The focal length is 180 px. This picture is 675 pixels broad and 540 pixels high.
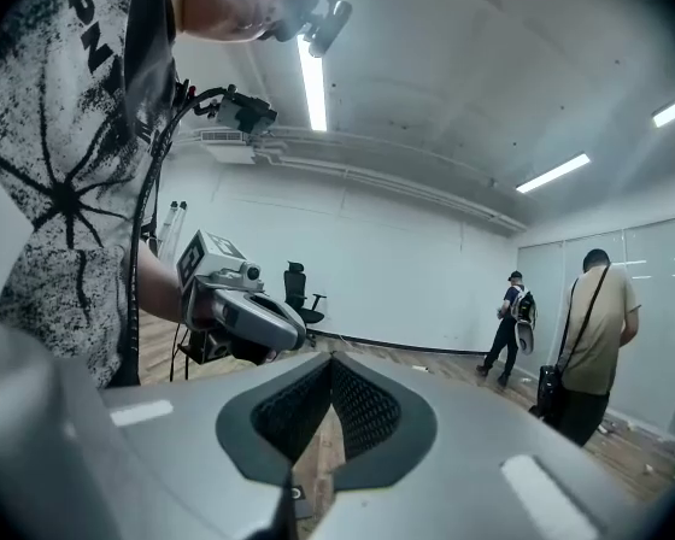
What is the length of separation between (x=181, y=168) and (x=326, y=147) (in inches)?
137.08

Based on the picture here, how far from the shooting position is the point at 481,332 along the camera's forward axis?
10.317ft

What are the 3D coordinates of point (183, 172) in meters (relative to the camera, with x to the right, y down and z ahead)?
(-3.558, -2.225, 3.135)

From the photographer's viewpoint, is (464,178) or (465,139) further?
(464,178)

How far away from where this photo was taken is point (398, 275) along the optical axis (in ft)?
10.311

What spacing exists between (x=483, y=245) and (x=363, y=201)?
266.9 cm

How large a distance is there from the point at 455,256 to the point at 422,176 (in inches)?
64.96

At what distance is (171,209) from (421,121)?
506.4 cm

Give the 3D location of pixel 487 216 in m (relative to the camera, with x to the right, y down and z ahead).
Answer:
(2.842, -0.988, 2.817)

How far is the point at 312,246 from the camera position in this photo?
314.0 cm

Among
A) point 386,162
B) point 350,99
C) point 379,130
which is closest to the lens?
point 350,99

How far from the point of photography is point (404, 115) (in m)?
2.209

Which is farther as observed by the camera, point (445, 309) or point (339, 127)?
point (445, 309)

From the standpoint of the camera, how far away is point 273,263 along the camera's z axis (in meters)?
3.117

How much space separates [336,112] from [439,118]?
1.611 metres

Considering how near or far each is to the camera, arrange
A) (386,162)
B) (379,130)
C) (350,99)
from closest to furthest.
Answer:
(350,99)
(379,130)
(386,162)

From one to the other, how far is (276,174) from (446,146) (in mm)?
3209

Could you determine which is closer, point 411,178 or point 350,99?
point 350,99

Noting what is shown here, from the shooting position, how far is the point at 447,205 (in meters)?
2.895

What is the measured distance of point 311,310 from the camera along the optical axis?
279.9 cm

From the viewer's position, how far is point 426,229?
318.3cm

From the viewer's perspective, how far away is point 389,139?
2.803 m

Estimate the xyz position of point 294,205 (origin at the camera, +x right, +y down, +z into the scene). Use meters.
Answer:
(-0.781, -1.178, 3.168)
